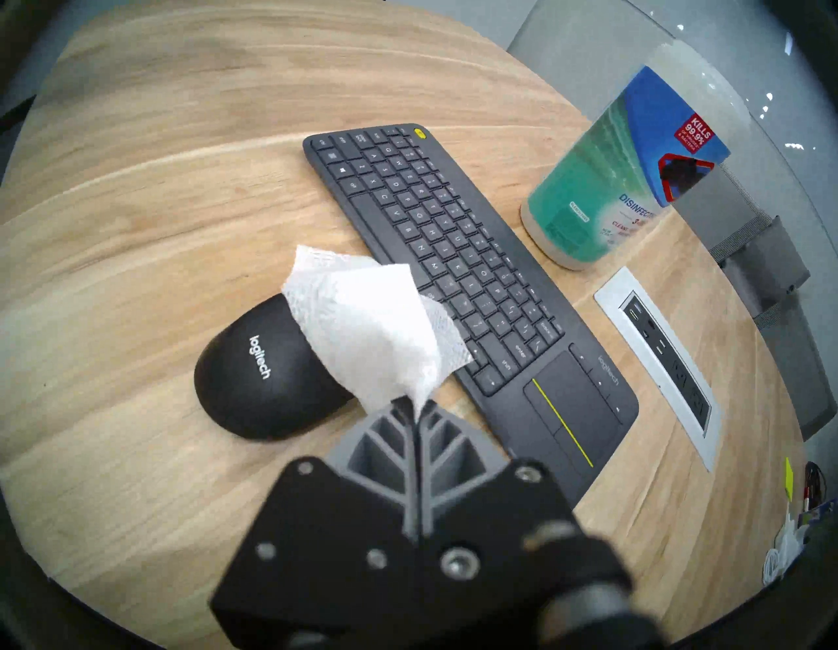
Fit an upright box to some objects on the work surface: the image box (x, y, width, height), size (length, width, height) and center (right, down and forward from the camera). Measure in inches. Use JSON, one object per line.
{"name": "black keyboard", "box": [303, 124, 335, 381], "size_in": [13.3, 5.2, 0.8], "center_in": [1.7, -1.4, 10.0]}

